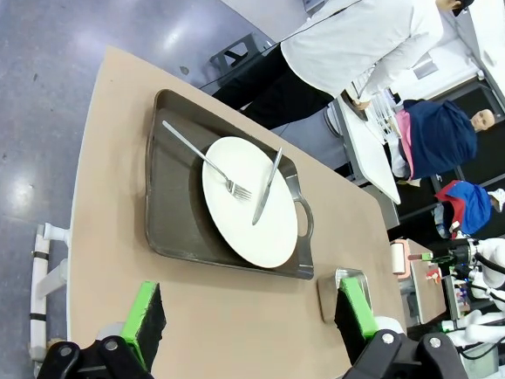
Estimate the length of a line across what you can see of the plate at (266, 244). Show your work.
Real size: about 25.1 cm
Opposite edges: (219, 139), (281, 264)
Apparent size = sqrt((281 - 219)^2 + (264 - 139)^2) = 140 px
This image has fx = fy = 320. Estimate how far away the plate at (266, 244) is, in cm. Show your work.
Depth = focal length * real size / apparent size = 320 * 25.1 / 140 = 57.4 cm
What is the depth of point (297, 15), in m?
3.637
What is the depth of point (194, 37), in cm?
219.8
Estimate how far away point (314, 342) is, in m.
0.595
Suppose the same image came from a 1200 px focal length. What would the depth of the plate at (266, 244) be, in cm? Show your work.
Depth = focal length * real size / apparent size = 1200 * 25.1 / 140 = 215.1 cm
